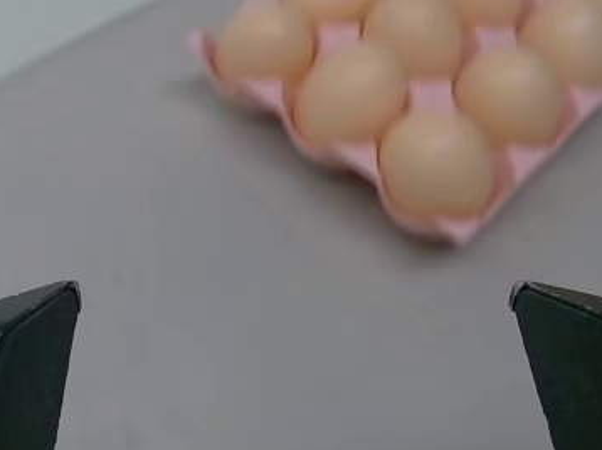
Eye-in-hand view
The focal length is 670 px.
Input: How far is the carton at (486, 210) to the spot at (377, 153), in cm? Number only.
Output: 4.2
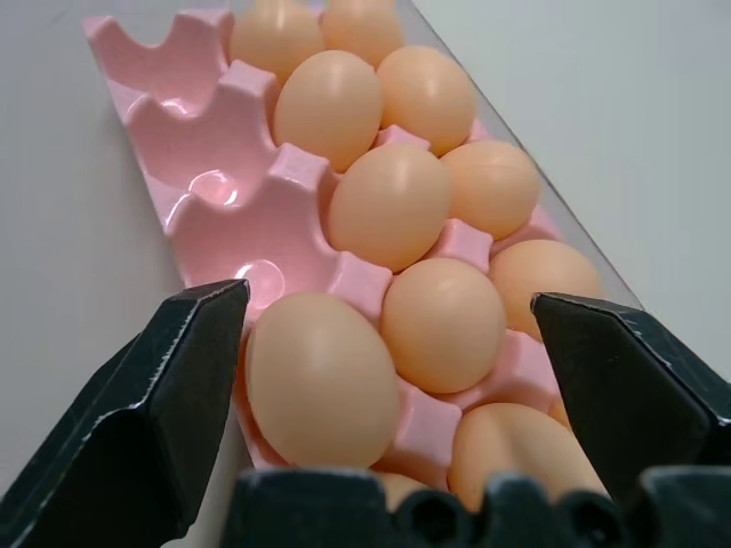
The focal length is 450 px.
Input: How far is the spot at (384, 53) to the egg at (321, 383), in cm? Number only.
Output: 15.2
